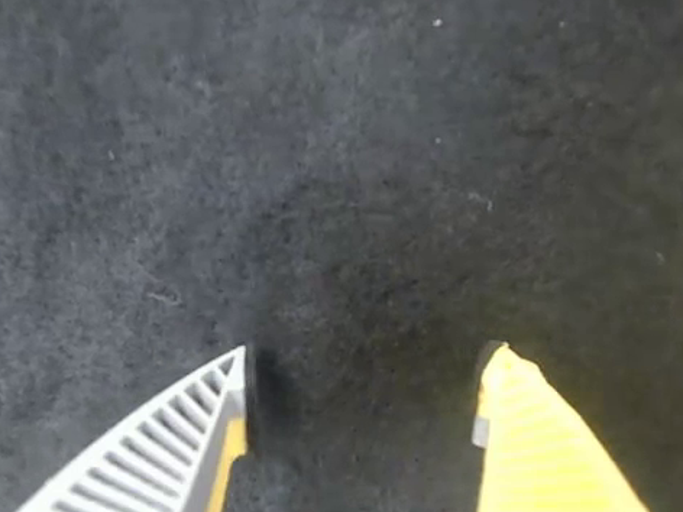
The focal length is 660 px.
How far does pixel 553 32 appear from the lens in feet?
0.38

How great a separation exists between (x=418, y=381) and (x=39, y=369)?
0.242ft

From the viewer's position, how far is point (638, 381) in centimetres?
13.0

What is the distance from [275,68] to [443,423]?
0.07m

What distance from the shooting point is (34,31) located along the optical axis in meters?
0.11

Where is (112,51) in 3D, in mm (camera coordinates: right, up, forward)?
(-40, 36, 112)

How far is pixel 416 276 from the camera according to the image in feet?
0.41

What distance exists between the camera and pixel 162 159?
0.383 feet

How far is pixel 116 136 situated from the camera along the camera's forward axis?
0.12 metres

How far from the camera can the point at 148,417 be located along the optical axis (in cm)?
9.9

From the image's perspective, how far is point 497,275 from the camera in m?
0.12

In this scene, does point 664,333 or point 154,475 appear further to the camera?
point 664,333

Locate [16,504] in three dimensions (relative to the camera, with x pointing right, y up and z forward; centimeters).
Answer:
(-6.7, -5.1, 13.1)

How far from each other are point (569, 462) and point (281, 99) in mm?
74

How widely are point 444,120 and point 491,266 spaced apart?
0.03 metres

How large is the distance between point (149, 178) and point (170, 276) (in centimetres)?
1.9

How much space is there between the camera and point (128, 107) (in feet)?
0.38

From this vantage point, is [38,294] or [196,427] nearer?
[196,427]

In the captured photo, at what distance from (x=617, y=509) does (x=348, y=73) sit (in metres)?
0.08

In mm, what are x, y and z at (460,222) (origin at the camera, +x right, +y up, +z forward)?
(22, 6, 122)
